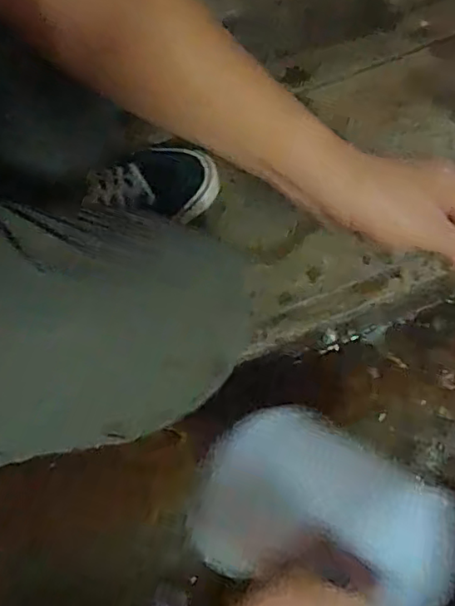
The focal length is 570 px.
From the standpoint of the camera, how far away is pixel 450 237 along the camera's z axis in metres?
0.357

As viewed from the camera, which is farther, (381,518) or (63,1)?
(381,518)

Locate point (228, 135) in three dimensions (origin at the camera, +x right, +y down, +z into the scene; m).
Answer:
(0.001, -0.102, 0.331)

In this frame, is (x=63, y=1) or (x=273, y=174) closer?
(x=63, y=1)

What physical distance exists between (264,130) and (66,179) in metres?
0.295

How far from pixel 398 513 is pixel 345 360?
0.323 meters

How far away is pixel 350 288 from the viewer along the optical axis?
0.681 meters

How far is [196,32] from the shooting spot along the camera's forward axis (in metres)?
0.295

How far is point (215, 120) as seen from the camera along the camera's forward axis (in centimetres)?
32.4

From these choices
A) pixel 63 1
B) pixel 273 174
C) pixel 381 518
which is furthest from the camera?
pixel 381 518

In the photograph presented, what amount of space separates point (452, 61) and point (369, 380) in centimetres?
46.4

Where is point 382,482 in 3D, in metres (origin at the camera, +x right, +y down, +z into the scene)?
(0.145, 0.155, 0.577)

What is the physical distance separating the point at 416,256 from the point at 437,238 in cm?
35.2

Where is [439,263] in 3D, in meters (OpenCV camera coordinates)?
(0.256, -0.053, 0.684)

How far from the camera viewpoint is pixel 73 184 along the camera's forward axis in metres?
0.564

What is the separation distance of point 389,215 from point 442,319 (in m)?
0.561

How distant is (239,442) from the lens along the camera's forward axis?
60.6 cm

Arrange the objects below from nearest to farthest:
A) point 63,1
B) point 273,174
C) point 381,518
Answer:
point 63,1
point 273,174
point 381,518

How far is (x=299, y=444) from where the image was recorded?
1.976ft

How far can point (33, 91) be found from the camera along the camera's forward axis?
50.6cm

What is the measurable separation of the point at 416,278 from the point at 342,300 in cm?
9.7

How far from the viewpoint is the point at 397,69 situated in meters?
0.728
